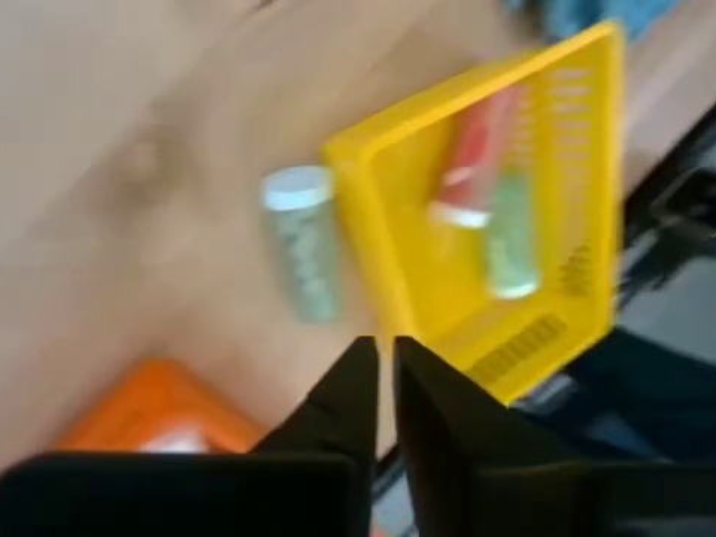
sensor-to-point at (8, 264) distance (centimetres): 16.2
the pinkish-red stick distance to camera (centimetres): 22.9
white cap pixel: (297, 188)
